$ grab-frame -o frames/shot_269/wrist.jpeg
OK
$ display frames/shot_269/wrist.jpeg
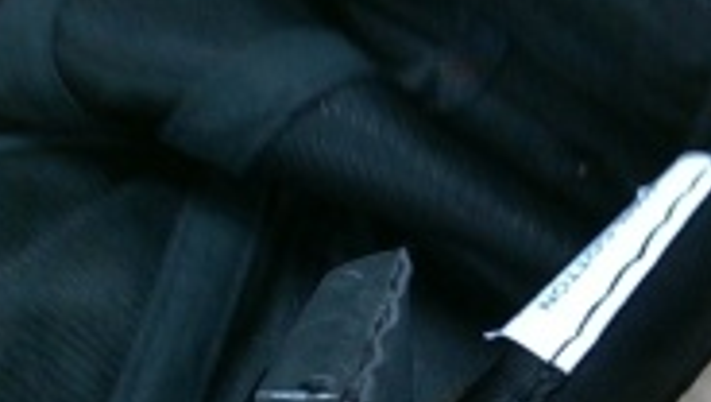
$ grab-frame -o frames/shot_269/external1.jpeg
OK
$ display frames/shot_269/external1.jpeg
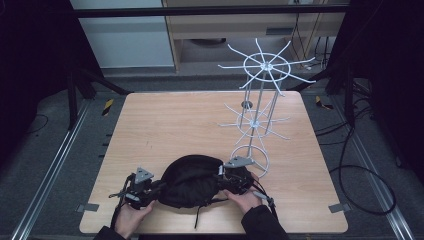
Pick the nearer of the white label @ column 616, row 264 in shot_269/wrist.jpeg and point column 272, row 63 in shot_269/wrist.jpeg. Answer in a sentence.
In the depth comparison of the white label @ column 616, row 264 in shot_269/wrist.jpeg and point column 272, row 63 in shot_269/wrist.jpeg, the closer one is the white label @ column 616, row 264 in shot_269/wrist.jpeg.
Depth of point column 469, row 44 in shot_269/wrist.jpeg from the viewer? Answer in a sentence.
From where the picture was taken, point column 469, row 44 in shot_269/wrist.jpeg is about 157 millimeters away.
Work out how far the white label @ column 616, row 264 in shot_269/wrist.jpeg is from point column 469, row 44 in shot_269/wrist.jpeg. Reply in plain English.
Straight-line distance, the white label @ column 616, row 264 in shot_269/wrist.jpeg to point column 469, row 44 in shot_269/wrist.jpeg: 74 millimeters.
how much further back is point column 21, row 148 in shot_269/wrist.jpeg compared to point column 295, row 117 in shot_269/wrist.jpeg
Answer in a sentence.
The difference in camera distance, point column 21, row 148 in shot_269/wrist.jpeg minus point column 295, row 117 in shot_269/wrist.jpeg, is 28 millimeters.
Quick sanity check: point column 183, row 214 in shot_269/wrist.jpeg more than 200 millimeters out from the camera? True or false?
false
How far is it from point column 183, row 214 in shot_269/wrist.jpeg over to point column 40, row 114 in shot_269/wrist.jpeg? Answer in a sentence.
Measured point to point, point column 183, row 214 in shot_269/wrist.jpeg and point column 40, row 114 in shot_269/wrist.jpeg are 34 millimeters apart.
